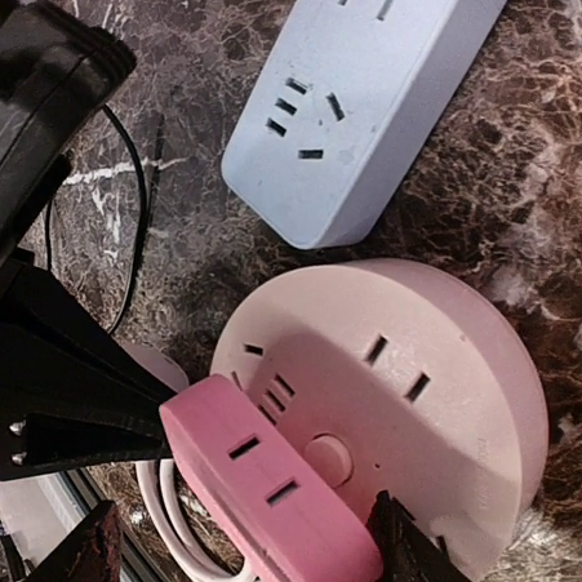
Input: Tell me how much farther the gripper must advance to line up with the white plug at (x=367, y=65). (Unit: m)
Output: 0.042m.
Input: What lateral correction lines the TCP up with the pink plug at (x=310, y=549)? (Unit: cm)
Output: It's 1.3cm right.
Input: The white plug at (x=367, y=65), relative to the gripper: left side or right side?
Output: The answer is right.
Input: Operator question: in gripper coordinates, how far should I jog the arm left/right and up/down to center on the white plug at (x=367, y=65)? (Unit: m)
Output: Go 0.028m right and 0.097m up.
